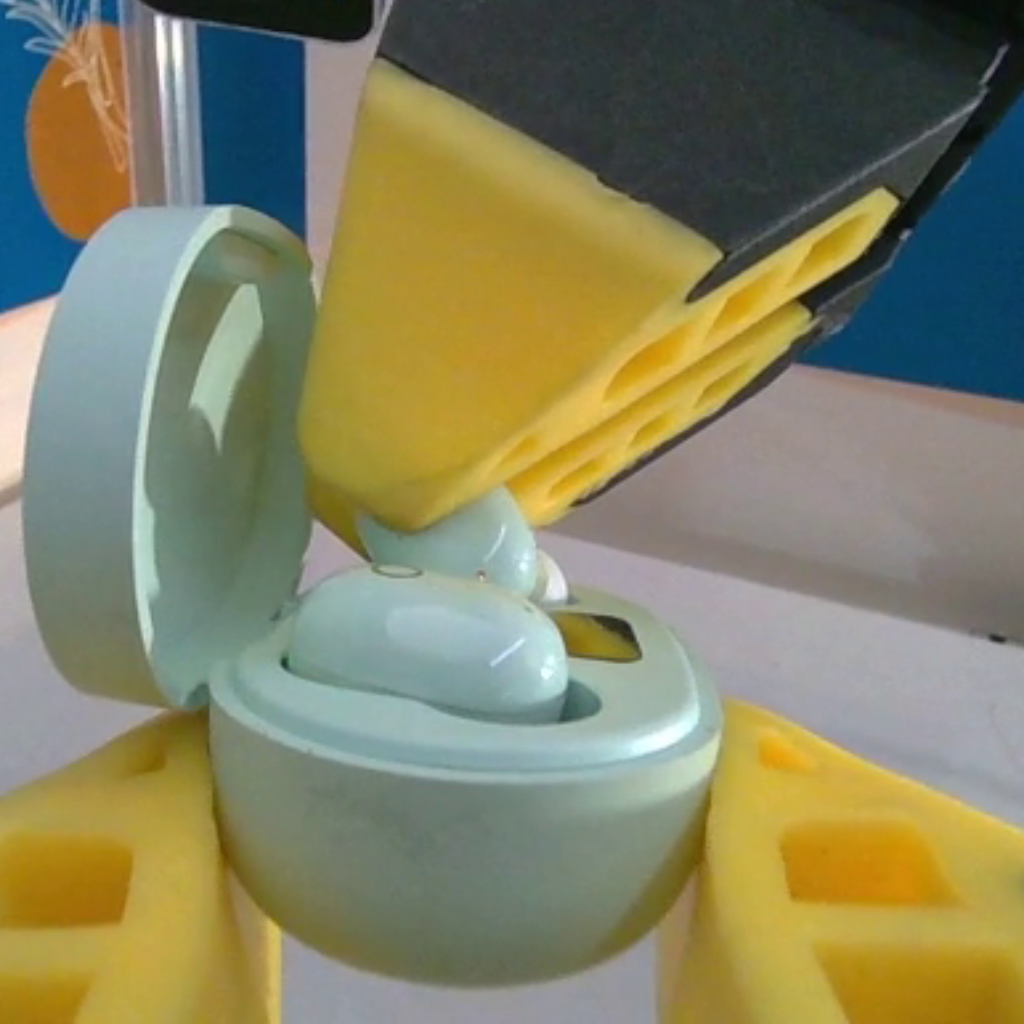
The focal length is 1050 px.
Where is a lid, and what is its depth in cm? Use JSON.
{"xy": [173, 457], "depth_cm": 10.0}
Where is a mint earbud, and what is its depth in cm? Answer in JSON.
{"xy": [462, 542], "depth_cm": 9.6}
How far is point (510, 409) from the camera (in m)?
0.089
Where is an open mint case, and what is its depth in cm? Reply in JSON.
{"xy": [462, 842], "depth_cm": 6.8}
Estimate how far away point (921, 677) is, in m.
0.583
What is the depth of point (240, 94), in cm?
81.0
